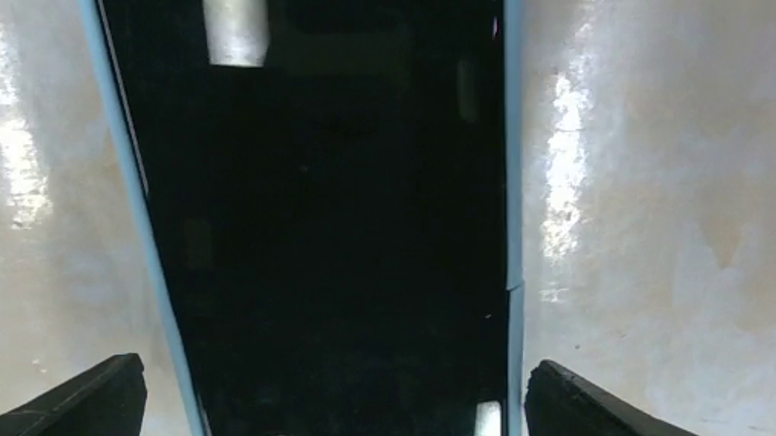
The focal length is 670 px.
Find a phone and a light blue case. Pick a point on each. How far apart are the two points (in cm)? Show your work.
Phone: pixel (305, 45), depth ≈ 11.8 cm
Light blue case: pixel (514, 14), depth ≈ 12.2 cm
Offset across the image ≈ 3.9 cm
Depth offset = 12.2 − 11.8 = 0.4 cm
Total distance = √(offset across the image² + depth offset²) = √(3.9² + 0.4²) = 3.9 cm
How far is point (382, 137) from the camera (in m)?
0.125
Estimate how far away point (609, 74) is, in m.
0.130
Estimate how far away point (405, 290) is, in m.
0.139
